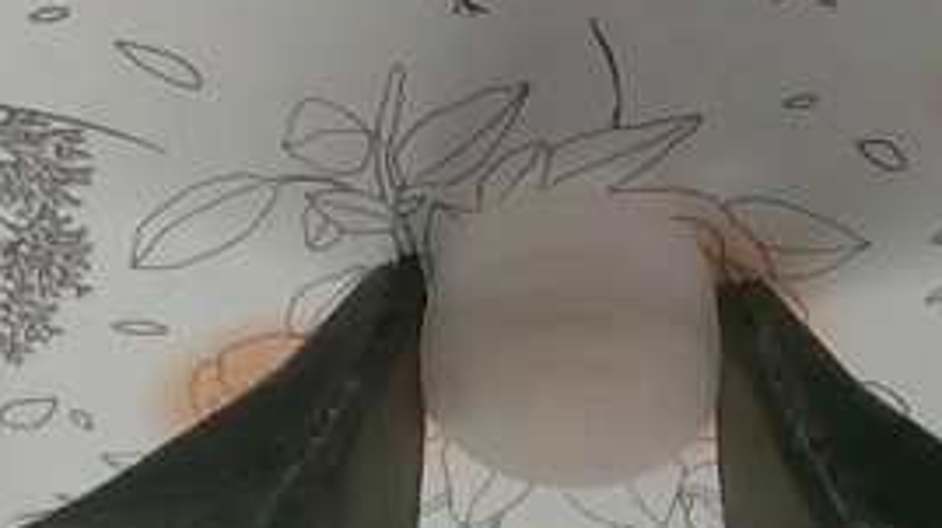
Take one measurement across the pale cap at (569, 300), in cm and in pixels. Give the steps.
Actual span ≈ 3.3 cm
Endpoints: (569, 190), (569, 487)
Apparent span = 487 − 190 = 297 px
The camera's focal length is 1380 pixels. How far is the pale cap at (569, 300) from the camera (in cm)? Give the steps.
Distance from the camera = focal length × actual span ÷ apparent span = 1380 × 3.3 ÷ 297 = 15.3 cm
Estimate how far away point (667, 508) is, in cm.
17.4
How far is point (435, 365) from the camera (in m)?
0.143
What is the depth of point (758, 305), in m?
0.131
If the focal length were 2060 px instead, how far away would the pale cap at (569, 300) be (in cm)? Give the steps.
Distance from the camera = focal length × actual span ÷ apparent span = 2060 × 3.3 ÷ 297 = 22.9 cm
